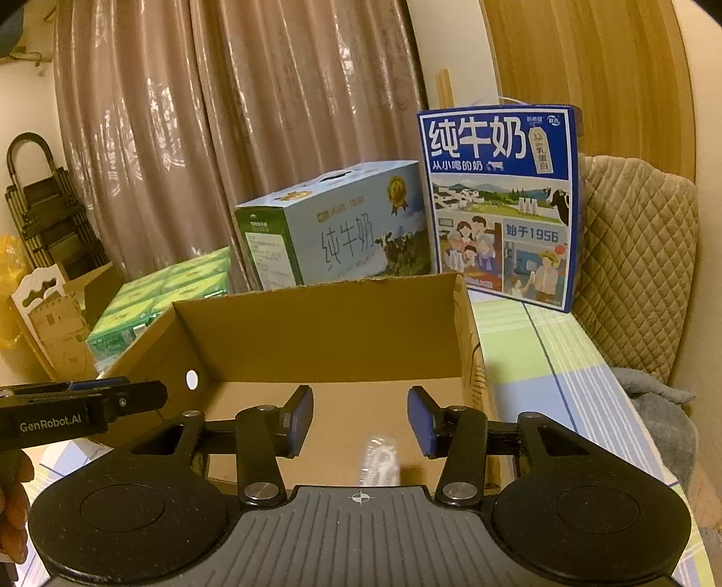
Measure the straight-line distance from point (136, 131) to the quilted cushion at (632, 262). Close to 1.855 m.
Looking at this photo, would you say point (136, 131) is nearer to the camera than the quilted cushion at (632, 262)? no
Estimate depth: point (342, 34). Roughly 0.943 m.
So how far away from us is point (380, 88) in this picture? Around 1.102 m.
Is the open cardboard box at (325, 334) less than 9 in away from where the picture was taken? no
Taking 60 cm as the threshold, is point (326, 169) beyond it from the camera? yes
